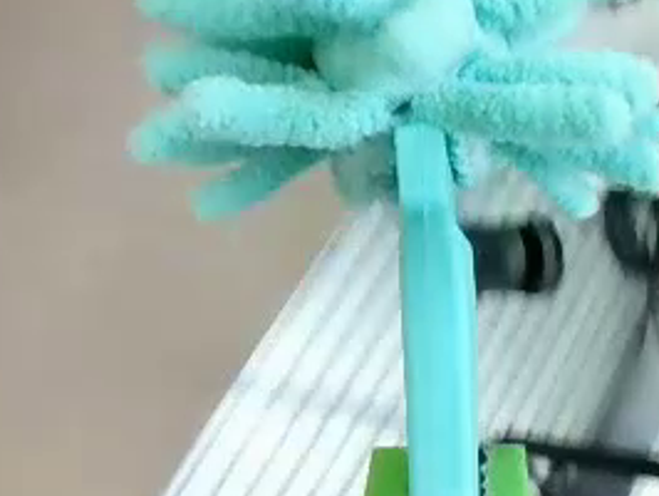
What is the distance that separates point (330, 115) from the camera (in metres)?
0.124

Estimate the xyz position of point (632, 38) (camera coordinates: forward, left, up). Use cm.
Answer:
(85.5, -30.4, 21.2)

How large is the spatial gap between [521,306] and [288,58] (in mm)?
901

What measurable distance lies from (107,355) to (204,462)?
0.225 m

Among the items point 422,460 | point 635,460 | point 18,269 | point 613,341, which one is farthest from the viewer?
point 613,341

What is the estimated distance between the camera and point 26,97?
563mm

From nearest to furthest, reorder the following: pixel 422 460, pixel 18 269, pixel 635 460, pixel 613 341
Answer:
pixel 422 460, pixel 18 269, pixel 635 460, pixel 613 341

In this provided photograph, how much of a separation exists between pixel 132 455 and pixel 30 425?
7.6 centimetres

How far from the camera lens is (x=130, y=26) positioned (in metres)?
0.603

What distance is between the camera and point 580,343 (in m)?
1.052

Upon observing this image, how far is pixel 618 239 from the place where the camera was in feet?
3.578

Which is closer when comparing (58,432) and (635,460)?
(58,432)

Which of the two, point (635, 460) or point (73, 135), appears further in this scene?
point (635, 460)

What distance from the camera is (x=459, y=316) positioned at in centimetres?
11.6

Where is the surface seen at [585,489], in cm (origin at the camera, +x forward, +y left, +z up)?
(92.9, -27.9, -26.3)

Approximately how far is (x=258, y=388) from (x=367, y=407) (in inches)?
4.93

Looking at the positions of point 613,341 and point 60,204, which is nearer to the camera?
point 60,204

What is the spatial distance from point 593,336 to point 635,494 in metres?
0.206

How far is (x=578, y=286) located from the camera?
3.447 feet

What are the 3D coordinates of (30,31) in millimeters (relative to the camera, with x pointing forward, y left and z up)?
(565, 199, 144)

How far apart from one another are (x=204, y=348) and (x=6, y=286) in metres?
0.150

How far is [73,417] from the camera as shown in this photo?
0.578 m

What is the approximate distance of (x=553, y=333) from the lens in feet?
3.362
